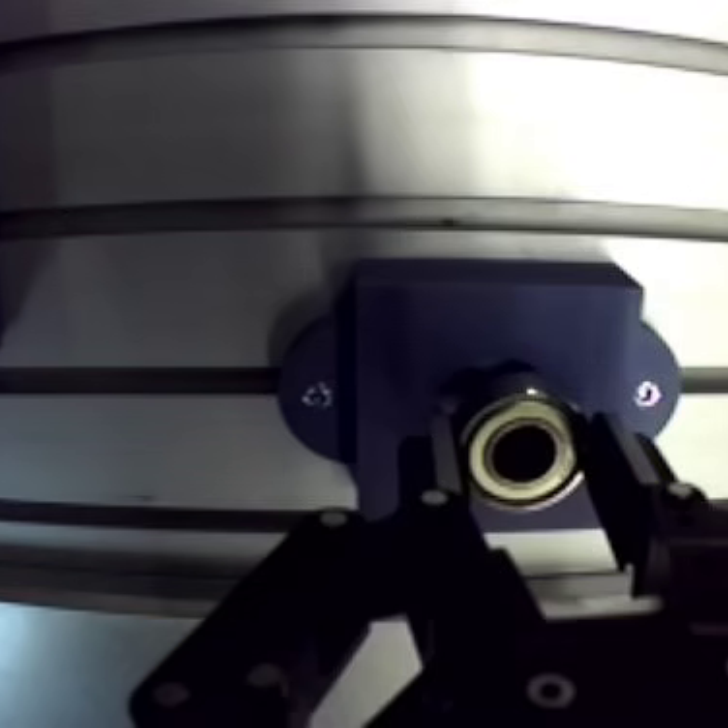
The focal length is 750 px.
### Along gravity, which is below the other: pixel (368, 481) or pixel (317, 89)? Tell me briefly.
Of pixel (368, 481) and pixel (317, 89), pixel (317, 89) is lower.

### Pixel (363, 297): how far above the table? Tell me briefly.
Measured up from the table, pixel (363, 297) is at 23 mm.

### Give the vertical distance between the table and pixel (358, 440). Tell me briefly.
Pixel (358, 440) is 25 mm above the table.

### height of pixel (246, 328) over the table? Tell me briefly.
Measured up from the table, pixel (246, 328) is at 0 mm.

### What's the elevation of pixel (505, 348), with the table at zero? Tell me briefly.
Relative to the table, the height of pixel (505, 348) is 25 mm.

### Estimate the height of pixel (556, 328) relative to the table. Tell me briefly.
Measured up from the table, pixel (556, 328) is at 25 mm.

